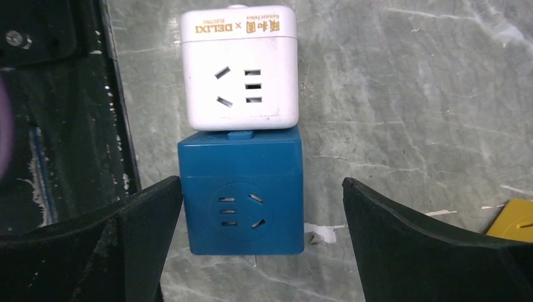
If the camera had to dodge the yellow plug, which way should it dodge, right or left?
Left
To shift the view from the blue cube socket toward the yellow plug, should the camera pan right or left?
Right
